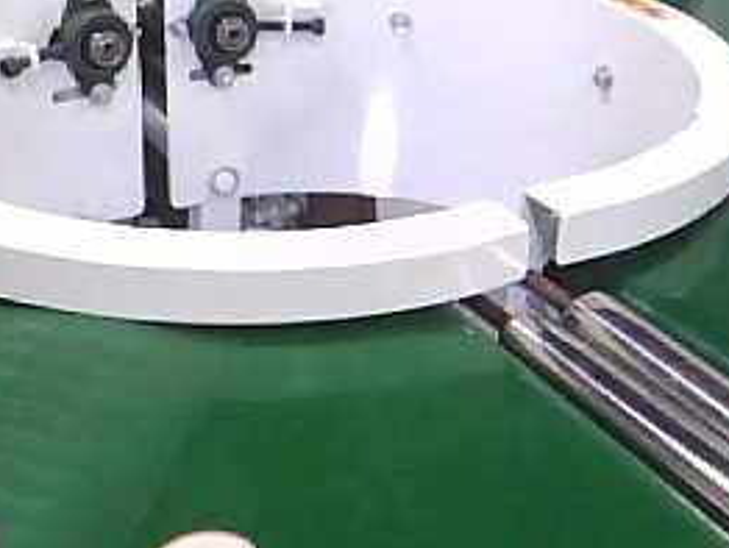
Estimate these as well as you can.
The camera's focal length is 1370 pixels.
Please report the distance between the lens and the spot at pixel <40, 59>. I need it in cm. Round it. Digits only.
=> 109
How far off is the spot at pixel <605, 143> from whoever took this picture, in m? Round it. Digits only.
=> 1.10
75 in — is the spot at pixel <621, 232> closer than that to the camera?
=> yes
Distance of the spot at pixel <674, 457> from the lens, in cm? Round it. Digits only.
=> 62
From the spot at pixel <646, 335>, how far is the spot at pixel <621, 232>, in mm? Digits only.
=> 80
